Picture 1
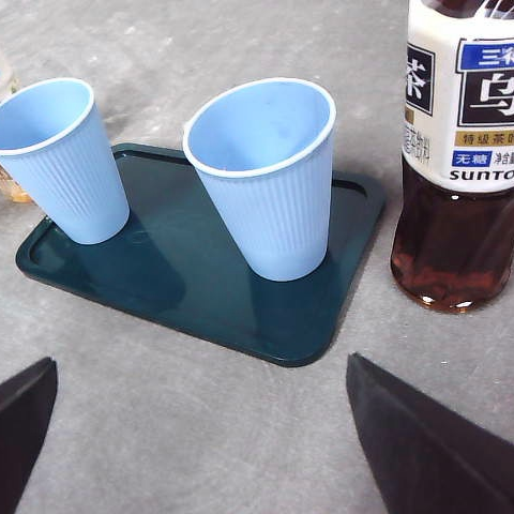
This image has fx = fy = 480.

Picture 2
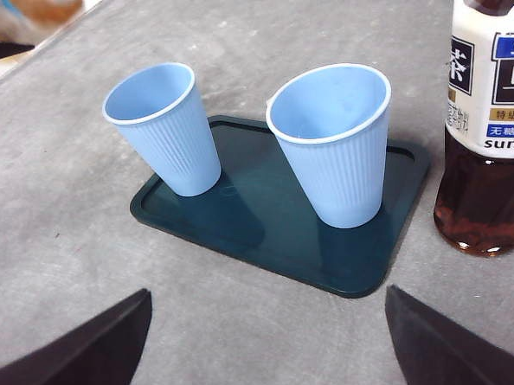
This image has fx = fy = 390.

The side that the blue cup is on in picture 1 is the left.
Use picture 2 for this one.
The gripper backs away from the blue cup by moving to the right.
